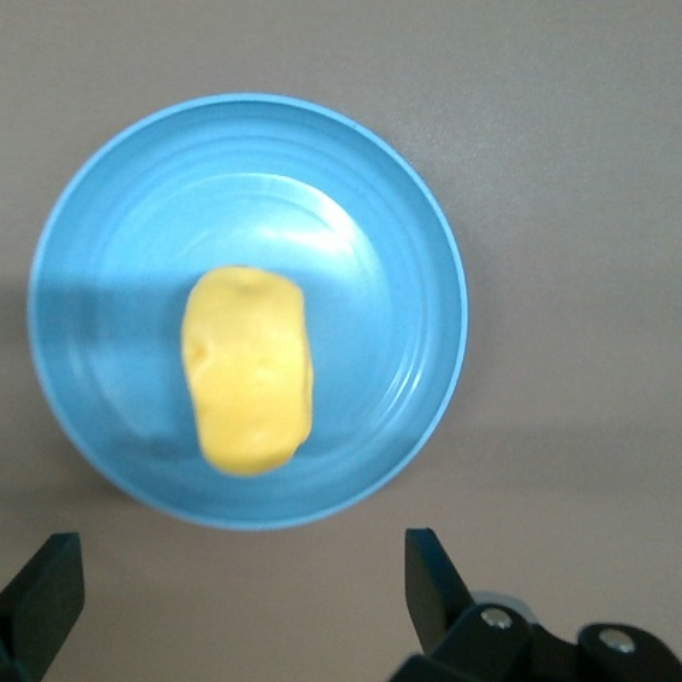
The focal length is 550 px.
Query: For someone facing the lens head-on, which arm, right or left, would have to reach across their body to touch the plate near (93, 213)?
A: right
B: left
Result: B
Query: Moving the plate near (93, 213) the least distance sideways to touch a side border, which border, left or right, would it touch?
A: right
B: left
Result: B
